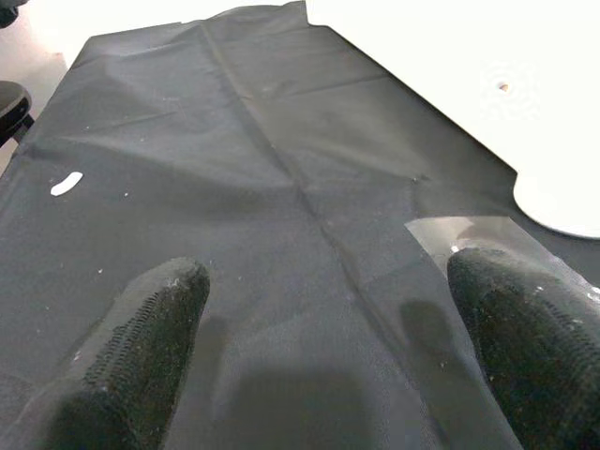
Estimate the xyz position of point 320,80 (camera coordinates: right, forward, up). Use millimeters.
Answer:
(16, 342, 130)

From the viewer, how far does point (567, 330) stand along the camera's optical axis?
0.06 m

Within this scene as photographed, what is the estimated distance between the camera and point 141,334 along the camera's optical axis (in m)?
0.07

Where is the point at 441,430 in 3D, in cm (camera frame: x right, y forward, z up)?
(4.5, 12.2, -6.6)

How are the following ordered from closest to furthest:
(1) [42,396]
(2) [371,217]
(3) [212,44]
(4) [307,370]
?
(1) [42,396] < (4) [307,370] < (2) [371,217] < (3) [212,44]

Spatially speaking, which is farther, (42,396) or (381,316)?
(381,316)

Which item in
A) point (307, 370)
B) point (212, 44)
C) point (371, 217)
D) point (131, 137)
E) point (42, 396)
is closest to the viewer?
point (42, 396)

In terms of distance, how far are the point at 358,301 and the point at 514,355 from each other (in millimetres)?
92

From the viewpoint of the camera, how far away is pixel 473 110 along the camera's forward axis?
9.14 inches

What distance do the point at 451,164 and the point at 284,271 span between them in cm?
12.6

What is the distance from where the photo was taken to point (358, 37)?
35.3cm

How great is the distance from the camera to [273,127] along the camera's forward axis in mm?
277

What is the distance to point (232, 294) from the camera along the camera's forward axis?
171 millimetres

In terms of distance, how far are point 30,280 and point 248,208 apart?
0.11 metres

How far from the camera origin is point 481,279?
0.09m

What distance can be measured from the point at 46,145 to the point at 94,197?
85mm

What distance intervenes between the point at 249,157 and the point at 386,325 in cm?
14.7

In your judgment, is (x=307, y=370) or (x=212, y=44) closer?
(x=307, y=370)

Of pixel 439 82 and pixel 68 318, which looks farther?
pixel 439 82

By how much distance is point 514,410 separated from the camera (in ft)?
0.24

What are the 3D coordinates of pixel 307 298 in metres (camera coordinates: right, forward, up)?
(0.003, 0.167, -0.032)

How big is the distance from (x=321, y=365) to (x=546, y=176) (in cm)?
14.8

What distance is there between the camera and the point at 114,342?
6.5cm
